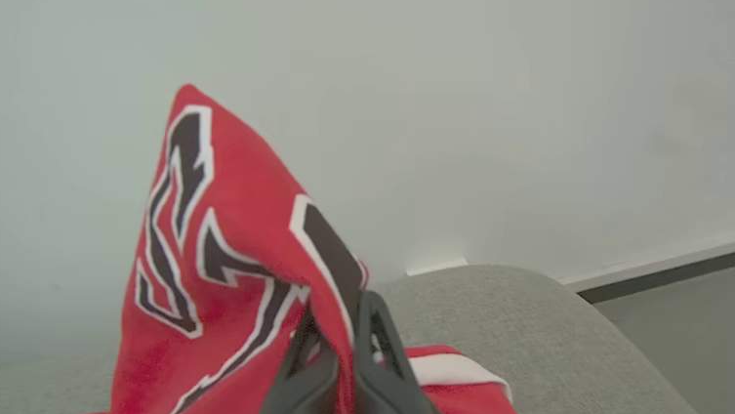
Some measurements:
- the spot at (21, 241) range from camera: 47.7 cm.
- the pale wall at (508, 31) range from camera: 47.9 cm.
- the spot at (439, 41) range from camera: 47.3 cm.
